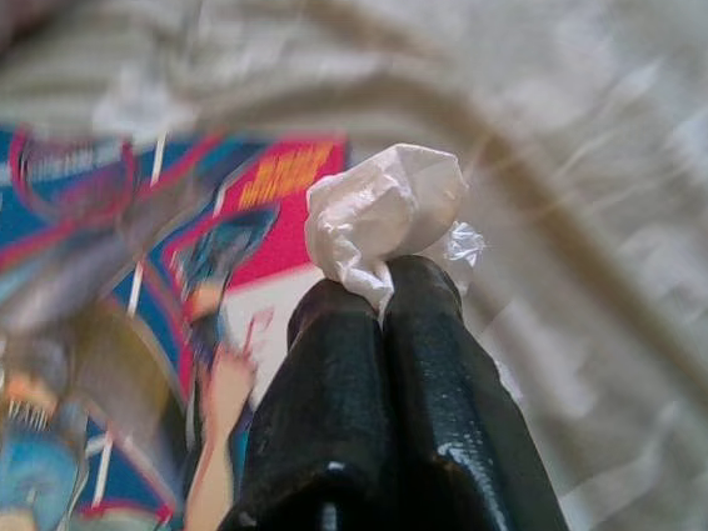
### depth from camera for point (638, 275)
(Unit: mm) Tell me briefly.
Somewhere near 181 mm.

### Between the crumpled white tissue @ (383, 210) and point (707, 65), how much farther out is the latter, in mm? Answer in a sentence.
It's 137 mm farther away.

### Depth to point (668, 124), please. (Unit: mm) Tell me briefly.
Looks like 211 mm.

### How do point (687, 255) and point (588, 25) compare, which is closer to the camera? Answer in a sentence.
The closer one is point (687, 255).

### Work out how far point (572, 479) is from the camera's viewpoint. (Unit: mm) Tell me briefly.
Estimated at 159 mm.

